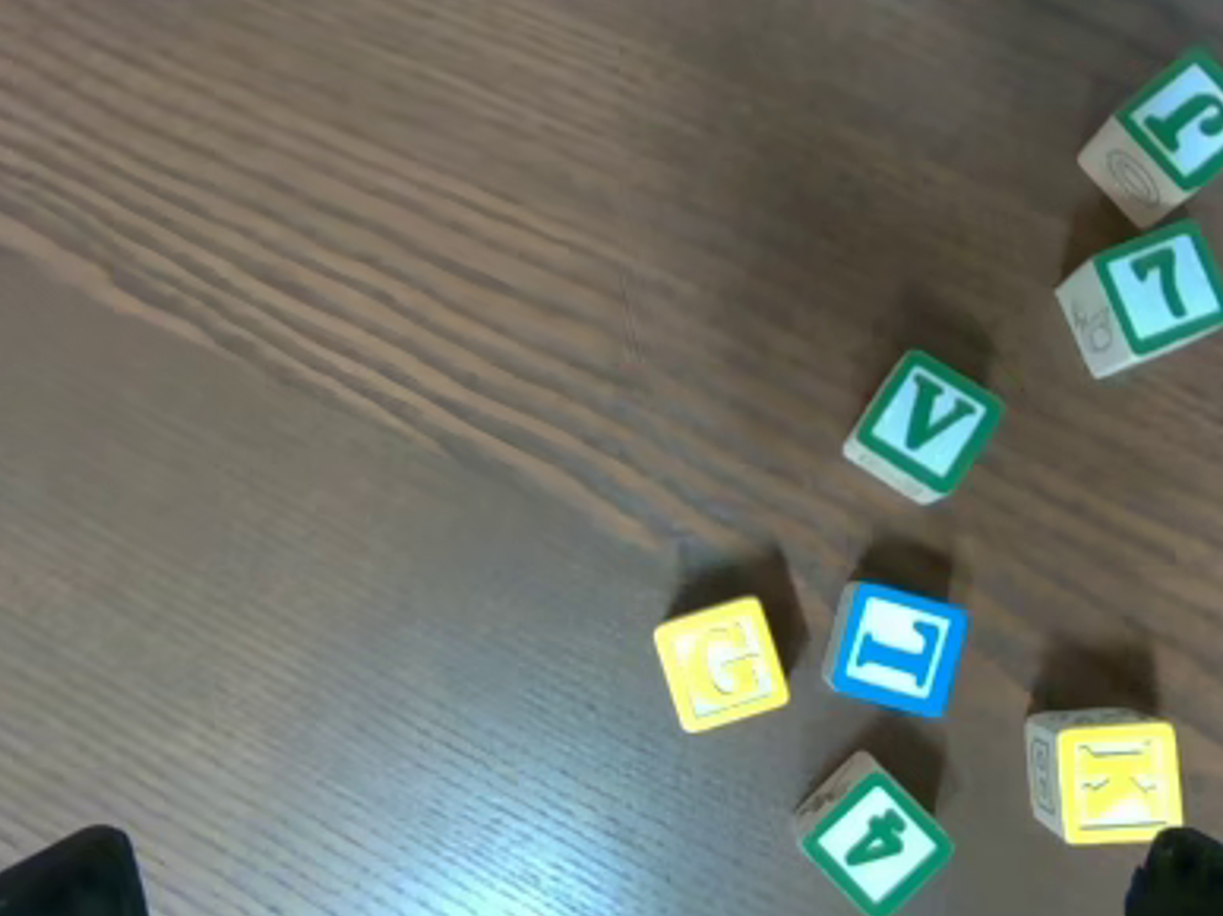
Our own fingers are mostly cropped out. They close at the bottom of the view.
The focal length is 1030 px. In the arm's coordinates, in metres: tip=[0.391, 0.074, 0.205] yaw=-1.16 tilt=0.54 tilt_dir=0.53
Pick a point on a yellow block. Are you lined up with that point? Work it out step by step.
Yellow block: at (715, 642)
Where the gripper would land: (669, 706)
Offset right in the image ≈ 0.013 m
Offset up in the image ≈ 0.017 m
Image right, in the arm's axes = (cos(yaw), sin(yaw)) = (cos(-1.16), sin(-1.16)) = (0.399, -0.917)
Image up, in the arm's axes = (-sin(yaw), cos(yaw)) = (0.917, 0.399)
Move = offset right × image right + offset up × image up = 0.013 × (0.399, -0.917) + 0.017 × (0.917, 0.399) = (0.021, -0.005) m
Target = tip + move = (0.391, 0.074) + (0.021, -0.005) = (0.412, 0.069) m
Distance to move = √(0.021² + (-0.005)²) = 0.022 m
Lined up (within 0.02 m)? 0.022 ≥ 0.02, so no
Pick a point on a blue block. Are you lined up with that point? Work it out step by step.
Blue block: at (895, 642)
Where the gripper would land: (669, 706)
Offset right in the image ≈ 0.060 m
Offset up in the image ≈ 0.018 m
Image right, in the arm's axes = (cos(yaw), sin(yaw)) = (cos(-1.16), sin(-1.16)) = (0.399, -0.917)
Image up, in the arm's axes = (-sin(yaw), cos(yaw)) = (0.917, 0.399)
Move = offset right × image right + offset up × image up = 0.060 × (0.399, -0.917) + 0.018 × (0.917, 0.399) = (0.040, -0.048) m
Target = tip + move = (0.391, 0.074) + (0.040, -0.048) = (0.431, 0.026) m
Distance to move = √(0.040² + (-0.048)²) = 0.062 m
Lined up (within 0.02 m)? 0.062 ≥ 0.02, so no
